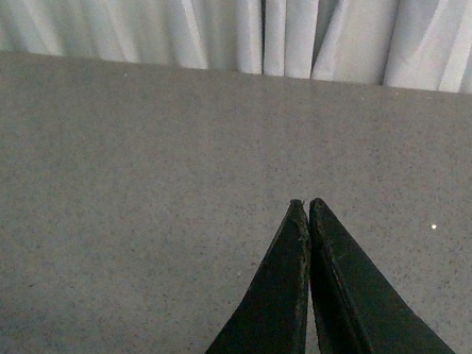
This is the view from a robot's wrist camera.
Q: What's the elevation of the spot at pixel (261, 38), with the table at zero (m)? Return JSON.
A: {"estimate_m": 0.059}
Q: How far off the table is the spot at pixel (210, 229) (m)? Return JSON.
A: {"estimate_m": 0.000}
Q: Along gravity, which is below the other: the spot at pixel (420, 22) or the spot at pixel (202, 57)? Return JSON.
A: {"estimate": "spot at pixel (202, 57)"}
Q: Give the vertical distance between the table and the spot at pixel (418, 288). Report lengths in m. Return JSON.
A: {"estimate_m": 0.000}
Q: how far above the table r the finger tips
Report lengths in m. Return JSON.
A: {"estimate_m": 0.234}
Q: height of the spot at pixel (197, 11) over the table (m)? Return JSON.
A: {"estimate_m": 0.091}
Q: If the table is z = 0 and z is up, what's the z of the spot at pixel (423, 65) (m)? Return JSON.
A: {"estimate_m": 0.045}
